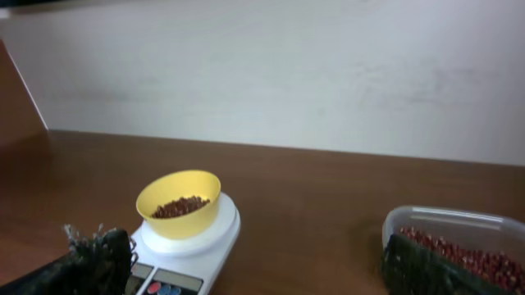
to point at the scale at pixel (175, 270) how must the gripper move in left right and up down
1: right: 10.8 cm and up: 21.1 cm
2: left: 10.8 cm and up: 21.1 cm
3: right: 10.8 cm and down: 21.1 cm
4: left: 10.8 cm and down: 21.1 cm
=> 4
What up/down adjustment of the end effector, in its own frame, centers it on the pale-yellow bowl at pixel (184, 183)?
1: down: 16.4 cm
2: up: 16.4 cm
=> 1
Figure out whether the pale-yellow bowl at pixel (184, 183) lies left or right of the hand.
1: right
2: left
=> 2
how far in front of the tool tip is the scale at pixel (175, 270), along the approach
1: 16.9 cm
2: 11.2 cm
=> 1
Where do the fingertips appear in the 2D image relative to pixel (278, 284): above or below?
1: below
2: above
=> 2
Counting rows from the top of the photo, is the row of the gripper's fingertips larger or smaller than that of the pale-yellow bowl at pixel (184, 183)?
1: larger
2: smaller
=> 1
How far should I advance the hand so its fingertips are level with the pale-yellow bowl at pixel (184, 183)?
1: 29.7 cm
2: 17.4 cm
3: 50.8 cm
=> 1
